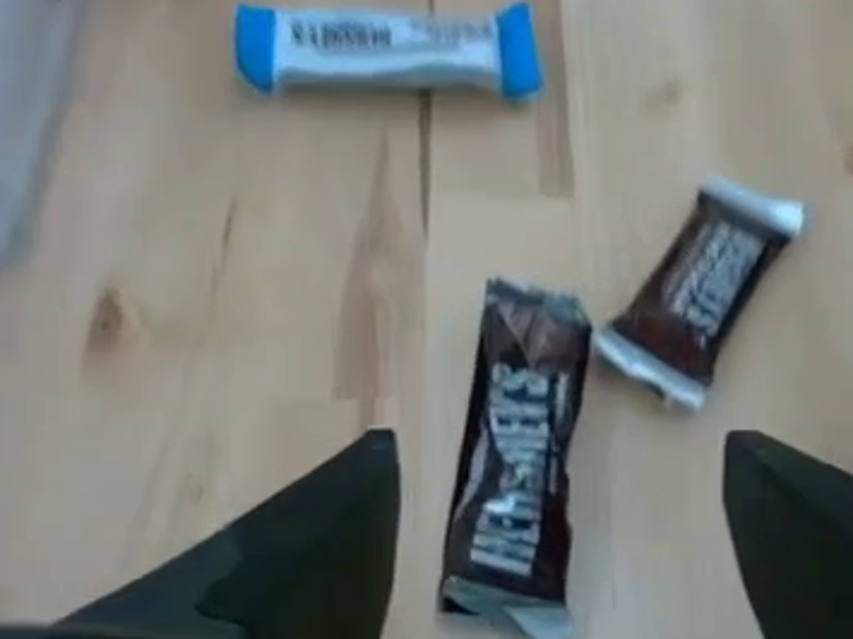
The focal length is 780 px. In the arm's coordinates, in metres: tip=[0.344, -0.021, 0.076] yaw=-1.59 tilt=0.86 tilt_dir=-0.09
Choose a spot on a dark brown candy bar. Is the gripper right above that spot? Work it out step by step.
Dark brown candy bar: pixel (505, 532)
Going straight down, the gripper lands at: (516, 568)
Error right in the picture ≈ -0.002 m
Error up in the picture ≈ 0.008 m
Picture right, in the arm's axes = (cos(yaw), sin(yaw)) = (cos(-1.59), sin(-1.59)) = (-0.019, -1.000)
Picture up, in the arm's axes = (-sin(yaw), cos(yaw)) = (1.000, -0.019)
Move = error right × picture right + error up × picture up = -0.002 × (-0.019, -1.000) + 0.008 × (1.000, -0.019) = (0.008, 0.002) m
Target = tip + move = (0.344, -0.021) + (0.008, 0.002) = (0.352, -0.019) m
Length of the move = √(0.008² + 0.002²) = 0.008 m
Lined up (within 0.02 m)? 0.008 < 0.02, so yes
